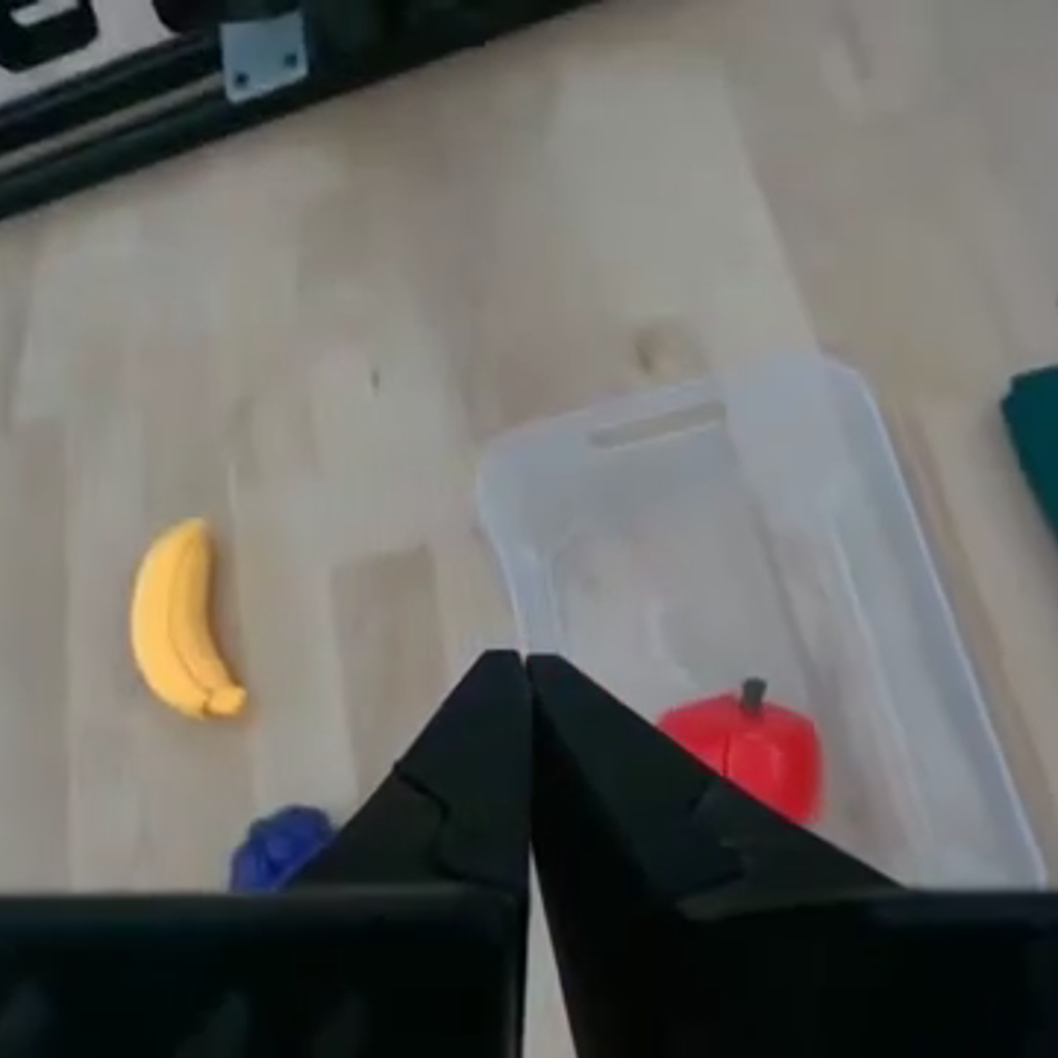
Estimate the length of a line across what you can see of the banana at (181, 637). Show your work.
Real size ~ 8.5 cm
Edges: (159, 538), (199, 716)
Apparent size = sqrt((199 - 159)**2 + (716 - 538)**2) = 182 px
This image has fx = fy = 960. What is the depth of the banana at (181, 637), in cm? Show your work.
Depth = focal length * real size / apparent size = 960 * 8.5 / 182 = 44.8 cm
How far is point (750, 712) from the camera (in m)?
0.320
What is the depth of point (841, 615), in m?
0.371
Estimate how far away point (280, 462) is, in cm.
46.9
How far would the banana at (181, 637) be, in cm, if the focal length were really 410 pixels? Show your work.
Depth = focal length * real size / apparent size = 410 * 8.5 / 182 = 19.1 cm
